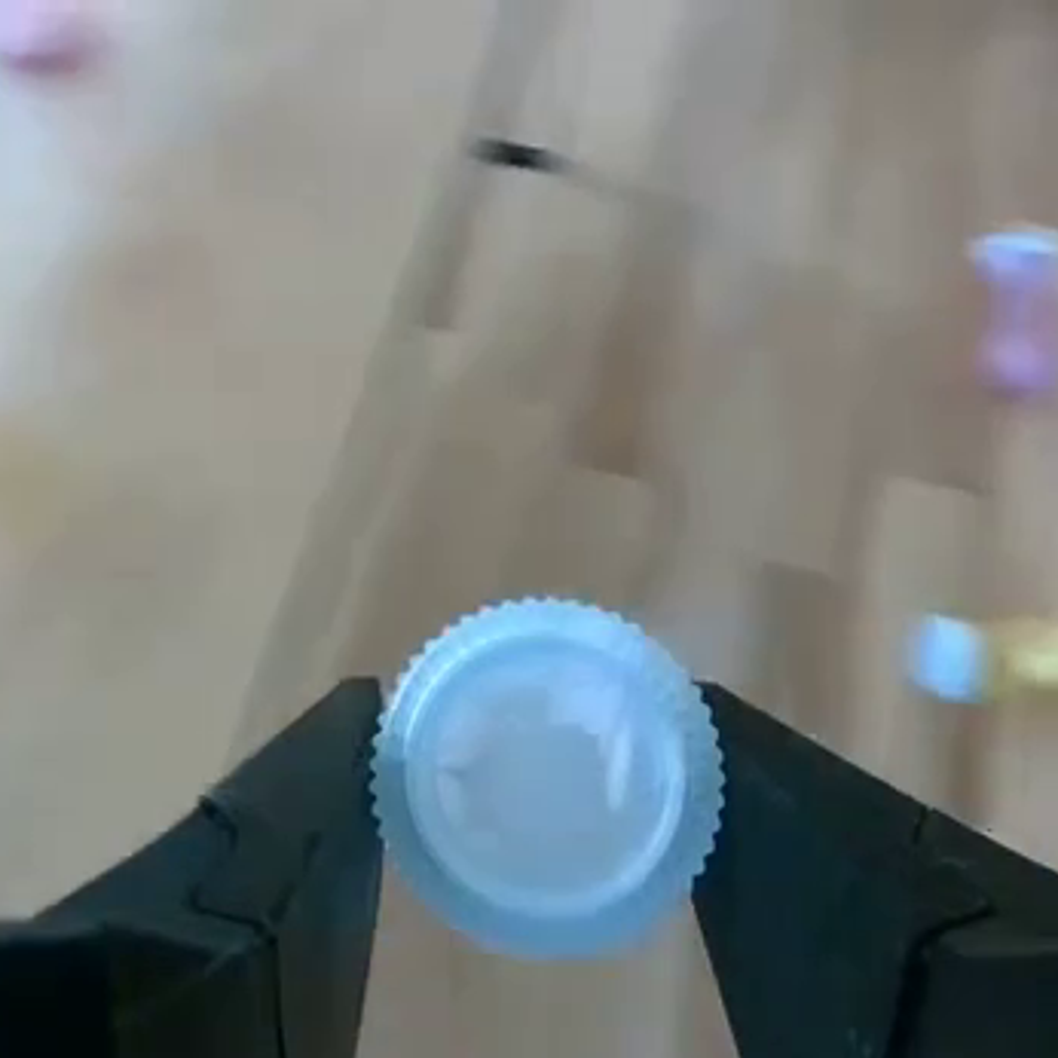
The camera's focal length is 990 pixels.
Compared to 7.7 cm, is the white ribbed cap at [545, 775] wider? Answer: no
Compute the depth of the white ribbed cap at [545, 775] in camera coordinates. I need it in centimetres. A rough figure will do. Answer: Approximately 8 cm.
